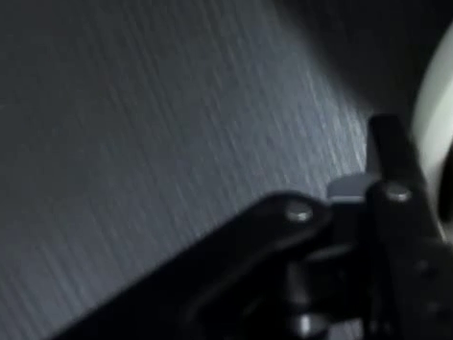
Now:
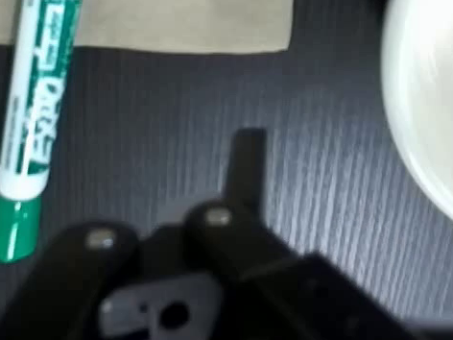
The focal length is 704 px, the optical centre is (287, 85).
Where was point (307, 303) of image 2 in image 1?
on the gripper
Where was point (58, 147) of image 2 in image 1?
out of view
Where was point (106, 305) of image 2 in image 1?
on the gripper
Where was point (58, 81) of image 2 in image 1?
out of view
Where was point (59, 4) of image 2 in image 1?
out of view
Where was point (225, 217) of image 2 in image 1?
on the gripper
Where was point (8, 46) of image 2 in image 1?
out of view
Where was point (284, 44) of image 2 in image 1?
out of view
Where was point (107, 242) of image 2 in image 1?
on the gripper
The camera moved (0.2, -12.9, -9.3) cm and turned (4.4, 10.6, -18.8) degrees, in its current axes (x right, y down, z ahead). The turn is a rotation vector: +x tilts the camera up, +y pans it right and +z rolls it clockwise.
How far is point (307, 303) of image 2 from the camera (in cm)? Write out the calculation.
Match in image 1: it moves with the camera, so can't triangulate
Depth ≈ 9.1 cm
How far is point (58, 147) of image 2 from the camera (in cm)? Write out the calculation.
Match in image 1: out of view, so can't triangulate
Depth ≈ 24.8 cm
